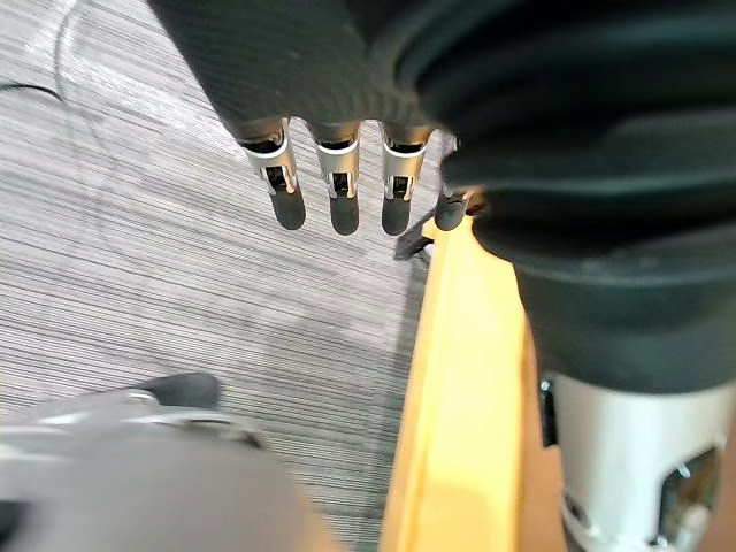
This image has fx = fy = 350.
Estimate the real-world distance between pixel 687,161 and pixel 347,317. Answer in a sentence. Taking depth into account, pixel 687,161 and pixel 347,317 are 59.9 cm apart.
How far apart, point to point, are pixel 250,420 and pixel 378,335? Answer in a sentence. Pixel 250,420 and pixel 378,335 sit about 25.5 cm from each other.
what depth is pixel 687,161 at
Answer in a sentence. The distance between the camera and pixel 687,161 comes out to 4.2 cm.
how much further is pixel 369,239 than pixel 105,278 from the cam
Answer in a sentence. Relative to pixel 105,278, pixel 369,239 is further back by 18.0 cm.
What's the z-distance of pixel 250,420 from the camera? Answer in a sentence. From the viewpoint of this photo, pixel 250,420 is 53.6 cm away.
Estimate how far pixel 105,278 lies from pixel 171,161 in the physical scene. Answer in a sentence. The Euclidean distance from pixel 171,161 to pixel 105,278 measures 21.6 cm.
How far away does pixel 171,161 sit from the point where this was shot? Answer in a sentence. From the viewpoint of this photo, pixel 171,161 is 57.6 cm away.
